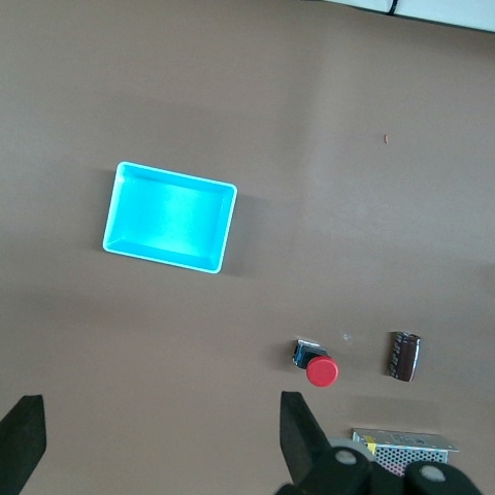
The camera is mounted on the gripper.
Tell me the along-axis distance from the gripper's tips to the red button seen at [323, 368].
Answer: 31.3cm.
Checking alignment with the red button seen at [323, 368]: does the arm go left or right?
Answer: Right.
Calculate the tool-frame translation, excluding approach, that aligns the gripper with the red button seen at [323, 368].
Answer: Right 17.2cm, down 10.8cm.
